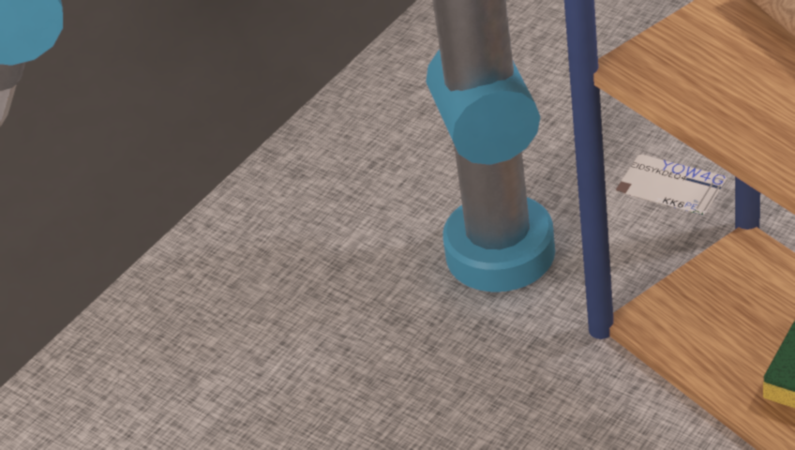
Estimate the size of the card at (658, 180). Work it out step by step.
Actual size ≈ 8.4 cm
Opposite edges: (627, 172), (715, 196)
Apparent size = √((715 − 627)² + (196 − 172)²) = 91 px
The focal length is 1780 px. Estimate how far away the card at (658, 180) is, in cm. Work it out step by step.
Distance from the camera = focal length × actual size ÷ apparent size = 1780 × 8.4 ÷ 91 = 164.3 cm
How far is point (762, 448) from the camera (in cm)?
136.2
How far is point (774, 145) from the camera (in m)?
1.206
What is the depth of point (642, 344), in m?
1.451
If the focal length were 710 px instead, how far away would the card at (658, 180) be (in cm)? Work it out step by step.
Distance from the camera = focal length × actual size ÷ apparent size = 710 × 8.4 ÷ 91 = 65.5 cm
